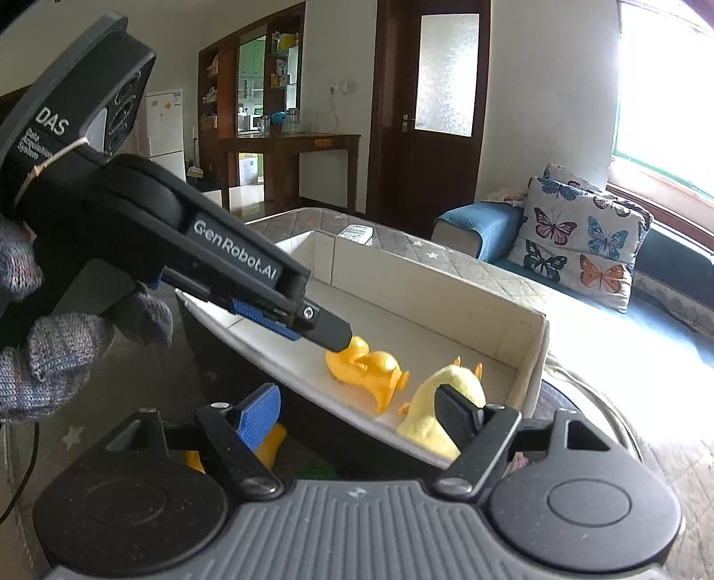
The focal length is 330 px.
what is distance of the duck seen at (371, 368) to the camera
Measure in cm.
~24.7cm
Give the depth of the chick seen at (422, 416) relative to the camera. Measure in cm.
~18.8cm
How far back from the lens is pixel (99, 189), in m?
~0.071m
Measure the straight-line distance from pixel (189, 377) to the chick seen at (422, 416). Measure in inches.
~8.2in
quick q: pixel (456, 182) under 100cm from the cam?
No
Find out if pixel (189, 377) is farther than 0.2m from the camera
Yes
